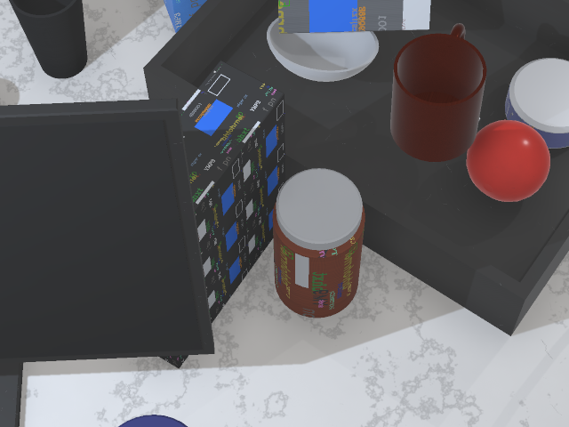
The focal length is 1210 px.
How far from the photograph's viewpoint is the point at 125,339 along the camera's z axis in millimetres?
922

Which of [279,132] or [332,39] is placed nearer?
[279,132]

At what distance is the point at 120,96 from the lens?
1181 mm

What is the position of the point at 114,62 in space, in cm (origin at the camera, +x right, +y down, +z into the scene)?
(-16.8, -14.9, 120.1)

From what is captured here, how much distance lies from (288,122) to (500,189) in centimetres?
21.7

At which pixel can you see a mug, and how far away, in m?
[437, 82], 1.101 m

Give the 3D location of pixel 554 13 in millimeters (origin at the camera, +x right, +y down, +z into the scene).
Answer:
(258, -191, 1161)

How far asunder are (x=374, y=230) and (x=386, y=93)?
17.3 cm

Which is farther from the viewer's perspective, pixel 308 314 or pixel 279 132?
pixel 308 314

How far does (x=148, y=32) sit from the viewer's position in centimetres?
121.8

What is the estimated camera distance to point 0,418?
1.013 metres

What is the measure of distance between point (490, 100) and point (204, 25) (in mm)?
284

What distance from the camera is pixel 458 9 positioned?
122.6cm

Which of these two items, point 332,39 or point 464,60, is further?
point 332,39

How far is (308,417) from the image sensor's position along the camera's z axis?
102.2cm

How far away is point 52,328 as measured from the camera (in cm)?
89.9

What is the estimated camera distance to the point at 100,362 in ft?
3.437

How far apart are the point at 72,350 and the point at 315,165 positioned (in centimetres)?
26.8
